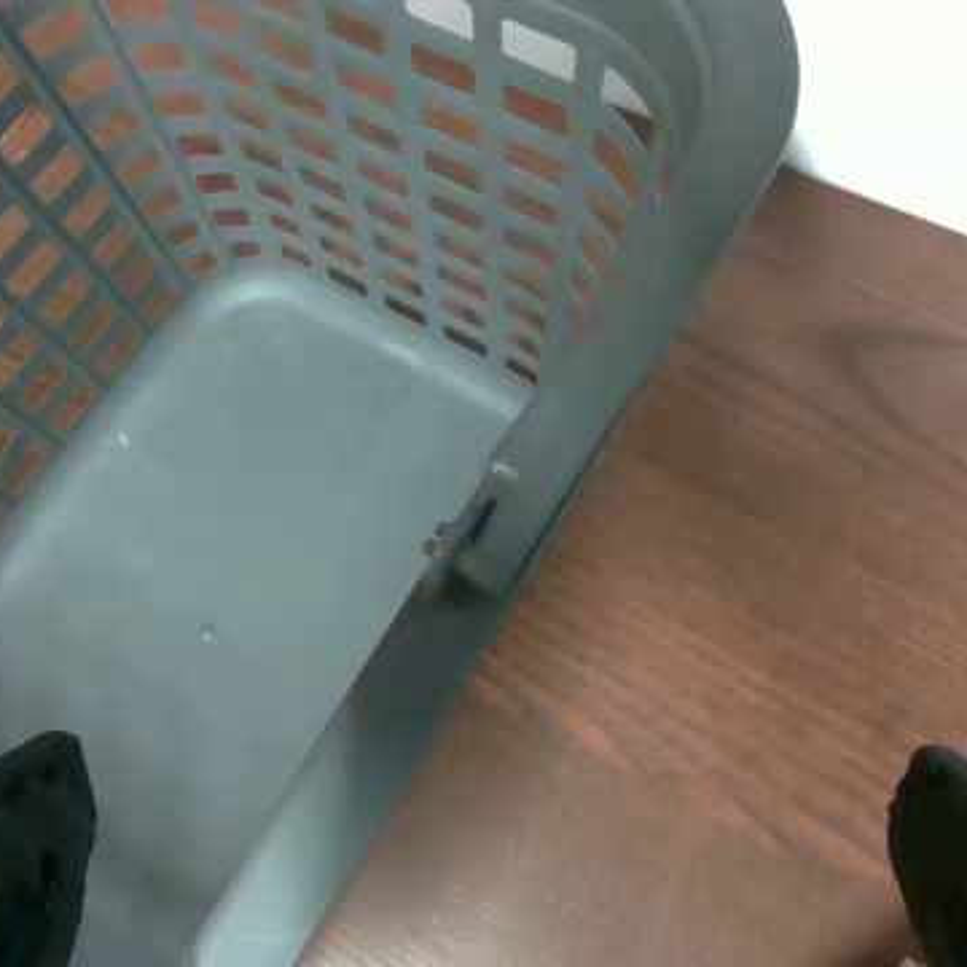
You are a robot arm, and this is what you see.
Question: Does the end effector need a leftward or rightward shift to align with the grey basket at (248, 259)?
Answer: It's left for the grey basket at (248, 259).

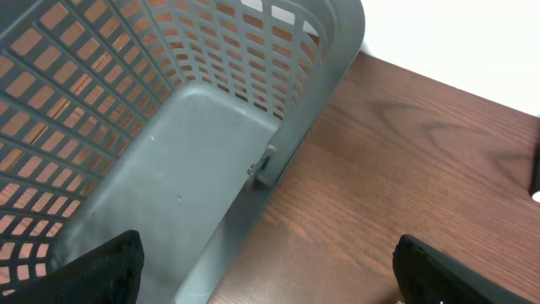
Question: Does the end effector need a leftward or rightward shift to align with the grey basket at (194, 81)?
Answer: It's left for the grey basket at (194, 81).

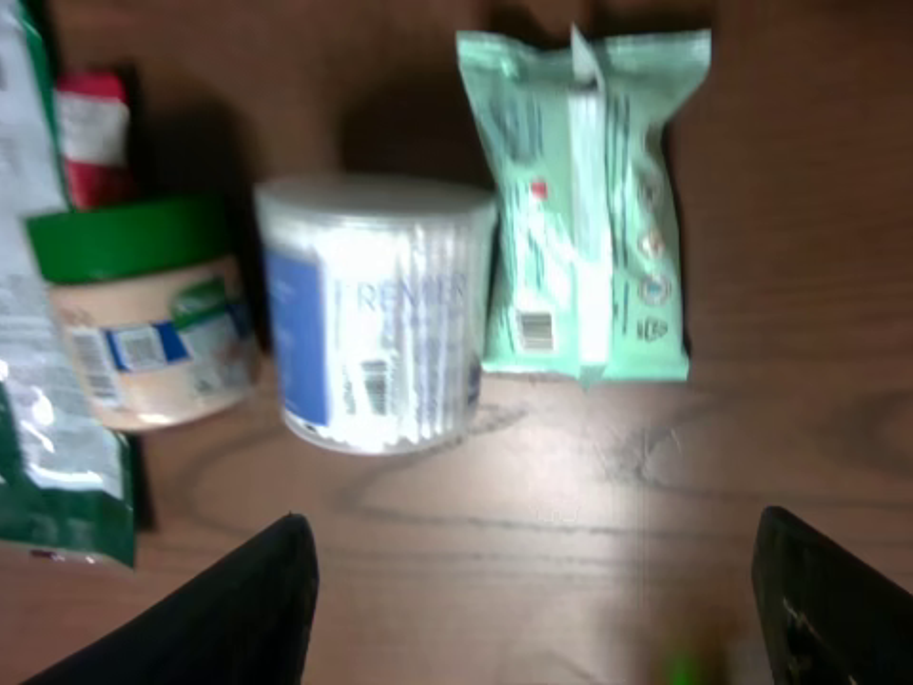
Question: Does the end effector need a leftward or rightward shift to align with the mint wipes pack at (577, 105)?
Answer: It's right for the mint wipes pack at (577, 105).

